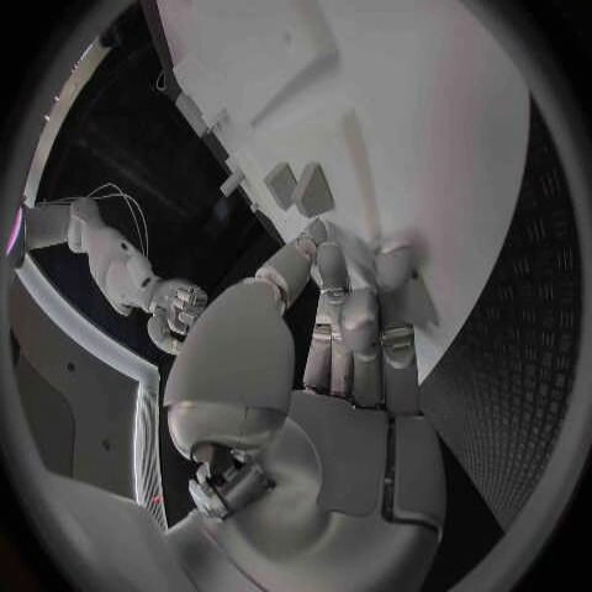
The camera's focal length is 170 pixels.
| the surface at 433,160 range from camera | 3.2 centimeters |
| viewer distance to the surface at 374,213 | 7.0 centimeters |
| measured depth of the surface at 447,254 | 4.8 centimeters |
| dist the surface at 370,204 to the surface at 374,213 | 0.5 centimeters |
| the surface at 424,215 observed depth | 4.8 centimeters |
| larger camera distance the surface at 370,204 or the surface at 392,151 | the surface at 370,204 |
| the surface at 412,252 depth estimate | 6.5 centimeters |
